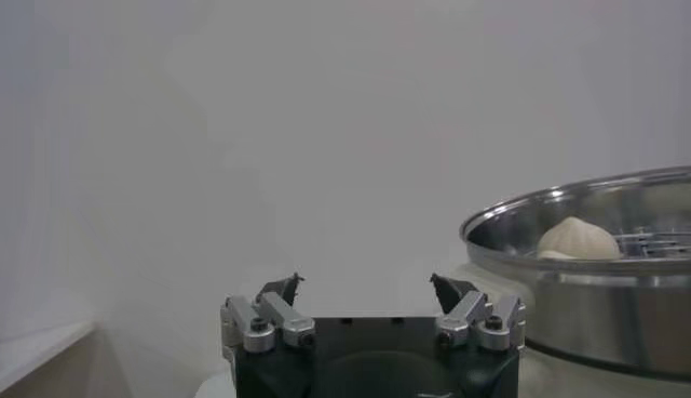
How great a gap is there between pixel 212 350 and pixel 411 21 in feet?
2.335

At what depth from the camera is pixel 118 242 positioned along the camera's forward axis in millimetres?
632

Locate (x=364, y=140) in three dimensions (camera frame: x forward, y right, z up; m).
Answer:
(0.649, 0.032, 0.110)

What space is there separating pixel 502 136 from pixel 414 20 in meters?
0.268

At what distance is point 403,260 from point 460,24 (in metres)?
0.444

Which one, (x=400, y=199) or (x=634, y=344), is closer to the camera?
(x=634, y=344)

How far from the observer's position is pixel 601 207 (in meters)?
0.411

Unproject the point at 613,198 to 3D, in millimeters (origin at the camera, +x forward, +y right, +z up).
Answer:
(408, 309, 2)

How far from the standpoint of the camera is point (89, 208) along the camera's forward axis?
62.1 centimetres

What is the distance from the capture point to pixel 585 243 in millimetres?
356

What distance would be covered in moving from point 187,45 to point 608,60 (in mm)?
760

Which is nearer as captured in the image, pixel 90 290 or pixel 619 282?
pixel 619 282

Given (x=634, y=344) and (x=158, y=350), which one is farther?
(x=158, y=350)

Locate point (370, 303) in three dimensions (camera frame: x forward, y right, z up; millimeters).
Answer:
(689, 46, -199)

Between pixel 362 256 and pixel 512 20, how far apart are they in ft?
1.681

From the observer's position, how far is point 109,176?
618 mm

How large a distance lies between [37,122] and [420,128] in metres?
0.663

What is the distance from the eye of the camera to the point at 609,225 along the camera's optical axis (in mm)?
408

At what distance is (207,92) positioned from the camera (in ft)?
2.025

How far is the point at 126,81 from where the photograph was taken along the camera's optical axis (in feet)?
1.978

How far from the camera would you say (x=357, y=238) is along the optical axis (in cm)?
67.1
